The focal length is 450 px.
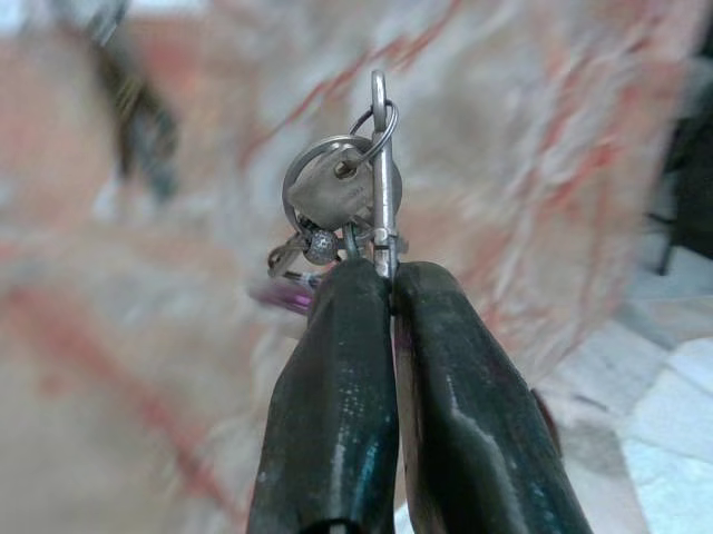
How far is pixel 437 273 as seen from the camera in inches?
3.34

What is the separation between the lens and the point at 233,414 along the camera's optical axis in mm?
310

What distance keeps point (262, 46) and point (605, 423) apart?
0.974 meters

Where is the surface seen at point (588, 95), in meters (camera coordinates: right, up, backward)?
(0.224, 0.162, -0.434)

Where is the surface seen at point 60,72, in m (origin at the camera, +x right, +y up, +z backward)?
(-0.115, 0.073, -0.173)

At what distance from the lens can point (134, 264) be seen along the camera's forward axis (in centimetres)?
22.3

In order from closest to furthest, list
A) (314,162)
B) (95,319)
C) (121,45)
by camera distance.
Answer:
(314,162) < (121,45) < (95,319)

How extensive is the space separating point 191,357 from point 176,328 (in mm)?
24

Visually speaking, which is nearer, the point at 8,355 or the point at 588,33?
the point at 8,355

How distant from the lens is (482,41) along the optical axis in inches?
12.35

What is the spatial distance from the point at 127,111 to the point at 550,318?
23.66 inches

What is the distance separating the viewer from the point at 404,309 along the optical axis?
77 millimetres

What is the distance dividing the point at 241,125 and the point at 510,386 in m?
0.206

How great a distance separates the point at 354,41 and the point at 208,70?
0.285 ft

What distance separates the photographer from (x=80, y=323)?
0.720 ft

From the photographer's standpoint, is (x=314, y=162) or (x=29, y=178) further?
(x=29, y=178)

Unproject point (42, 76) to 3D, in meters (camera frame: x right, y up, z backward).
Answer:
(-0.119, 0.071, -0.171)

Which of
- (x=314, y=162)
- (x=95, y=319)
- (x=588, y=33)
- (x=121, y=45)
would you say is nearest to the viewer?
(x=314, y=162)

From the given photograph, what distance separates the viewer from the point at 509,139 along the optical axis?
38.6 cm

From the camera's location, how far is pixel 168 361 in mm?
259

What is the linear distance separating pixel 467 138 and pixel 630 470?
2.657 feet

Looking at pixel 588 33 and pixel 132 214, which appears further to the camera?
pixel 588 33

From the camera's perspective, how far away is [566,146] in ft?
1.482
